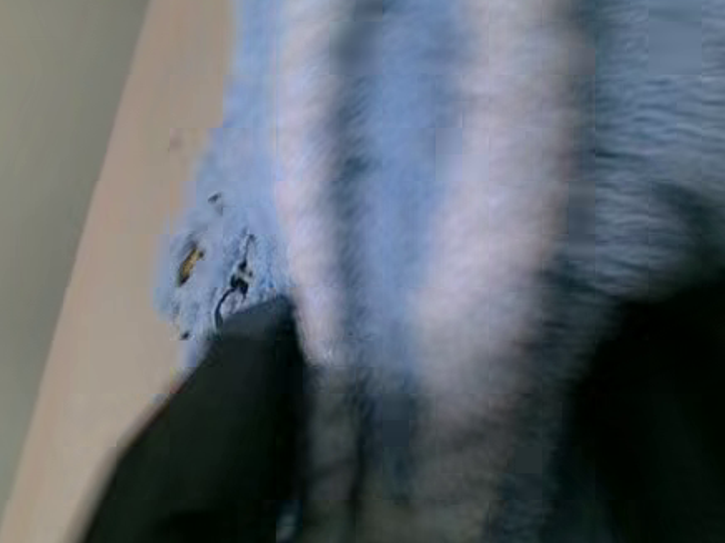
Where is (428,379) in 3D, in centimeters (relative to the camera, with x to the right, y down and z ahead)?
(0.7, 1.1, 6.7)

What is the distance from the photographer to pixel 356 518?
0.075 m

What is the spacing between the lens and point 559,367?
66 mm

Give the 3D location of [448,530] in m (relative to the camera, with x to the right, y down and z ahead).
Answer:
(0.010, 0.029, 0.072)

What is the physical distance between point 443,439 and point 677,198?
3.3 centimetres

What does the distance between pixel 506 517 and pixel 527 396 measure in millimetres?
18

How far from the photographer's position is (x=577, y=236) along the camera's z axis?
62 millimetres

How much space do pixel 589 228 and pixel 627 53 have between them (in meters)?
0.018

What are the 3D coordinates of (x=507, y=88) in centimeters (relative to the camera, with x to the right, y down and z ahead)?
(1.5, -1.8, 6.4)

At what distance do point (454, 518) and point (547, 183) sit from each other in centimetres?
3.7

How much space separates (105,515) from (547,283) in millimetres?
48

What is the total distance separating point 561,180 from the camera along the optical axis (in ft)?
0.202

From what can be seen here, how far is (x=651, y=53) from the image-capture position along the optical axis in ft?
0.207

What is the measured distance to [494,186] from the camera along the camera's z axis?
0.063 meters

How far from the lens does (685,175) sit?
0.203 feet

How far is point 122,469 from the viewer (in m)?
0.066

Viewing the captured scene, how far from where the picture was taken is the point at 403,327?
7.0 centimetres

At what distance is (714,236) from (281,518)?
0.055m
